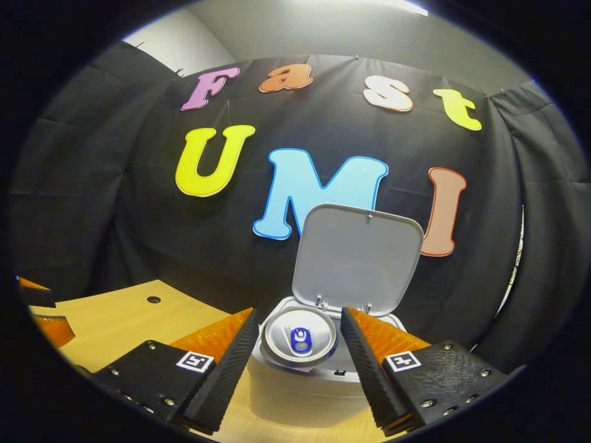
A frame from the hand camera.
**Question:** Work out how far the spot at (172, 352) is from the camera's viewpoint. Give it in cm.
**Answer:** Approx. 5.9 cm

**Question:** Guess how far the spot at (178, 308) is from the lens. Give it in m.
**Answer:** Approx. 0.542 m

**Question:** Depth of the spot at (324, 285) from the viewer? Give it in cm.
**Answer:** Approx. 29.2 cm

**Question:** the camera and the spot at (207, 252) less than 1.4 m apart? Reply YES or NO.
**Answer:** YES

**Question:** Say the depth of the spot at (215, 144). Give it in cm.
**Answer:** Approx. 59.6 cm

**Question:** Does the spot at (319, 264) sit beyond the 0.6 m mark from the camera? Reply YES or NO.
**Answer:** NO

